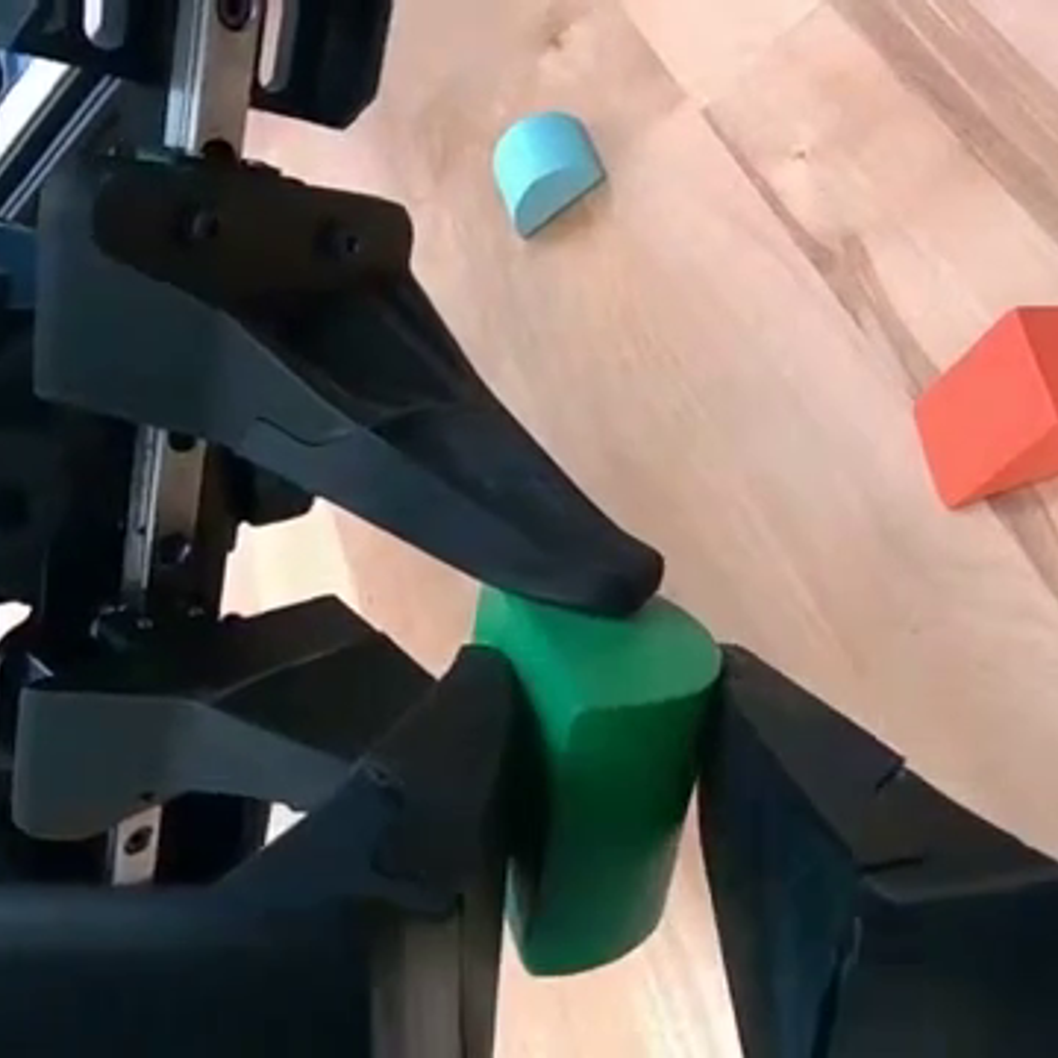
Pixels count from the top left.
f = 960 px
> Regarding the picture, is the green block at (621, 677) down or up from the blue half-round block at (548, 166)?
down
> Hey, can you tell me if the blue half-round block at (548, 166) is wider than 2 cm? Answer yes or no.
yes
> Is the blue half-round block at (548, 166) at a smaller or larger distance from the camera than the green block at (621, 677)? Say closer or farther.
farther
